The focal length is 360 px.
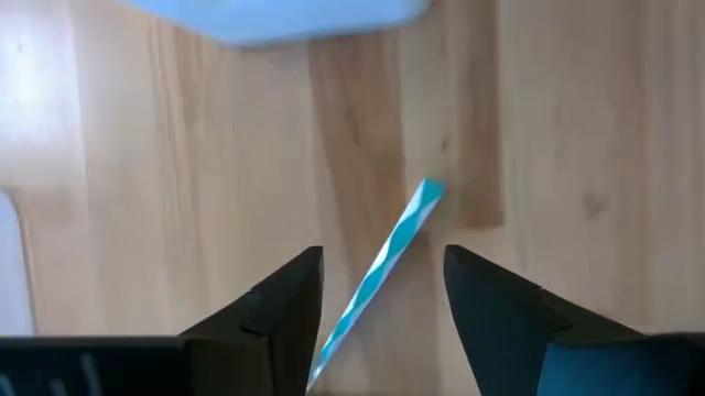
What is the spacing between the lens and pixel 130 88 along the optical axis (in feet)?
0.625

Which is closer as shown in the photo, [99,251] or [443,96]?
[443,96]

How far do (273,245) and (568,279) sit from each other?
5.50 inches

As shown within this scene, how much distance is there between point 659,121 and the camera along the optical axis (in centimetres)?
14.7

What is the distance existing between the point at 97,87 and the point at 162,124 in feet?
0.148

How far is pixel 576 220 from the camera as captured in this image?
0.156m

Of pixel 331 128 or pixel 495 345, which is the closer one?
pixel 495 345

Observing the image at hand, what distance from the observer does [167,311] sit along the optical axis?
19.6cm

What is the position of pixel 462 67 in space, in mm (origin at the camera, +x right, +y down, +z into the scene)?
(48, -60, 159)

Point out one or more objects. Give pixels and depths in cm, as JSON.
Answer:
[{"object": "slim blue-handled spoon", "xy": [379, 264], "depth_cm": 16.7}]

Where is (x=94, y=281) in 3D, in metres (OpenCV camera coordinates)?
(-0.150, 0.046, 0.203)

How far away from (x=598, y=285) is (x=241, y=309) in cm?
15.8

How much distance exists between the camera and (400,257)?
17.1cm

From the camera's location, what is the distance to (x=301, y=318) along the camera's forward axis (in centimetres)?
7.6

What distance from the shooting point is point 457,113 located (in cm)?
16.1

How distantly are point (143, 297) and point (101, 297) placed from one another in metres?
0.028

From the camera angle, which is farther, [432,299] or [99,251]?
[99,251]

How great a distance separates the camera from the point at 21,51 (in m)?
0.200
